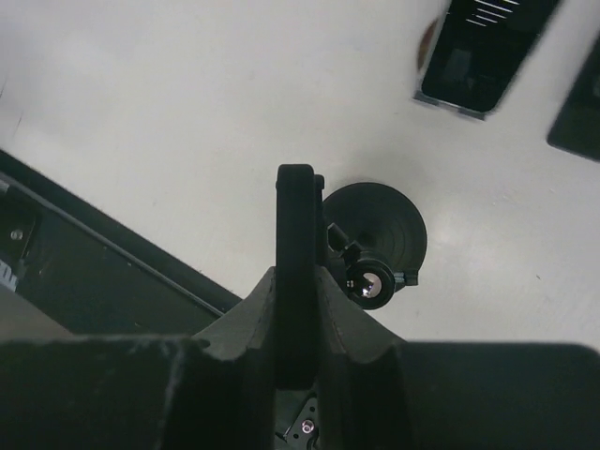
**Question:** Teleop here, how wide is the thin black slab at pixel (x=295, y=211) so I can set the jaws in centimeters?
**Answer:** 1.2 cm.

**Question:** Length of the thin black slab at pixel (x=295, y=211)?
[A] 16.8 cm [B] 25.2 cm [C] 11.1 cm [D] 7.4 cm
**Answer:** D

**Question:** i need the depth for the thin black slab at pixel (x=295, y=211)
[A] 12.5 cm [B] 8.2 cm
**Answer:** A

